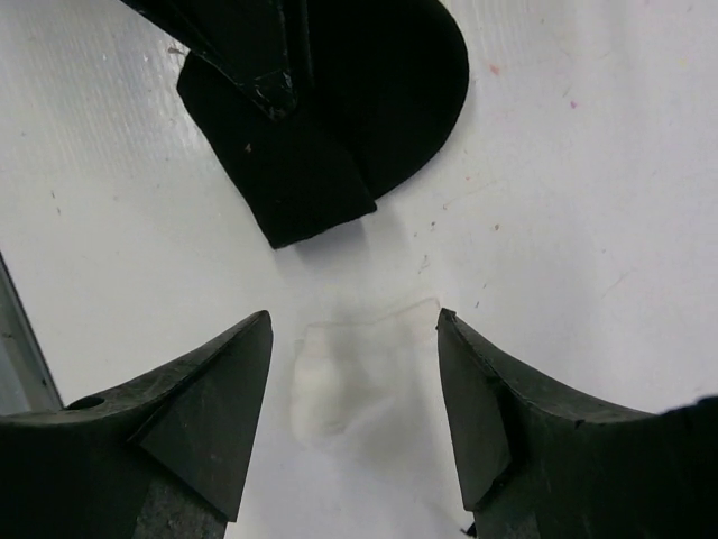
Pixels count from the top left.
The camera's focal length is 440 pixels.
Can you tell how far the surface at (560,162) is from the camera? 0.212 meters.
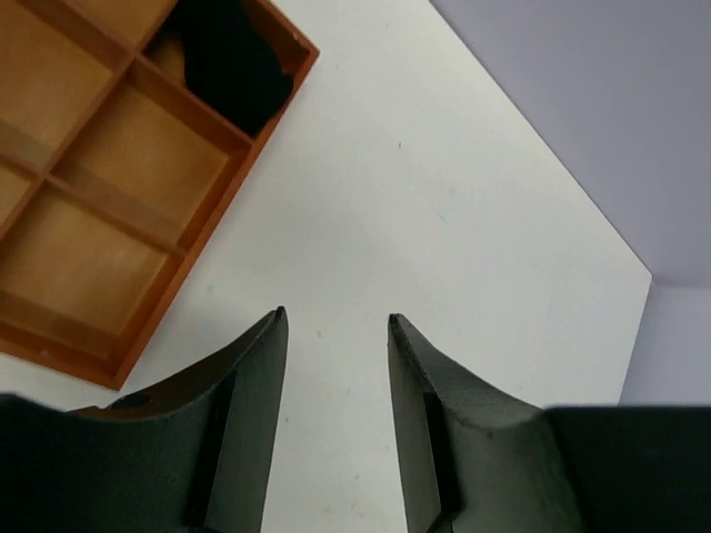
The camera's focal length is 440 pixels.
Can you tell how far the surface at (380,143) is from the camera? 0.405 meters.
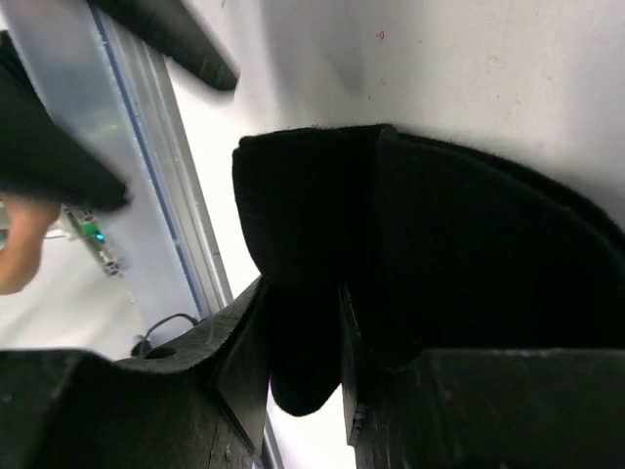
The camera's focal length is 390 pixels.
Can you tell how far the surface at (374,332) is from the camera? 0.088 meters.
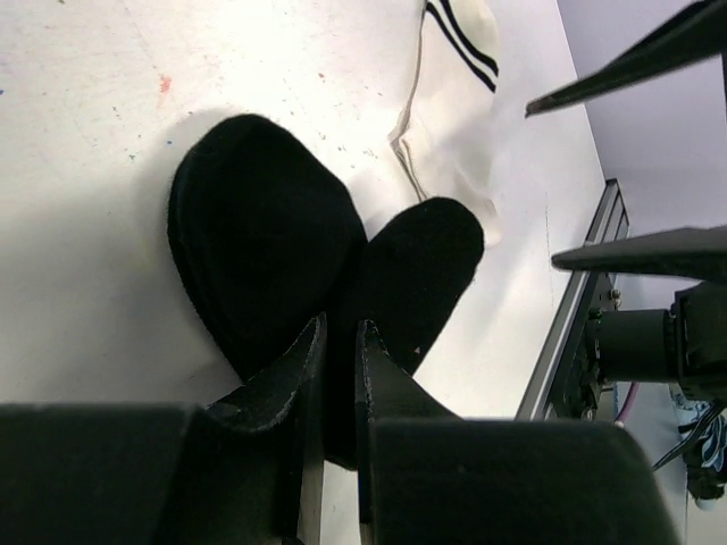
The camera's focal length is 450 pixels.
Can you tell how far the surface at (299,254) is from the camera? 0.148 meters.
